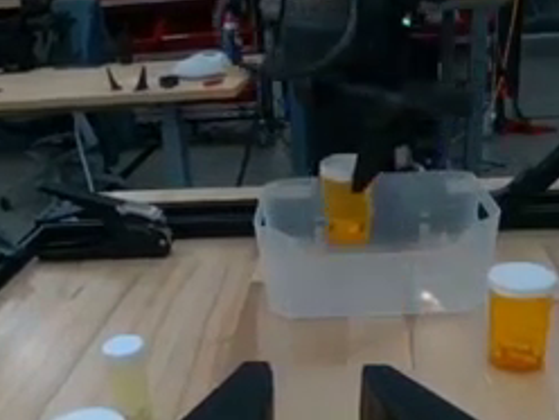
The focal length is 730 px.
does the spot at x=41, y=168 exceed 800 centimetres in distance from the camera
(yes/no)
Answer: no
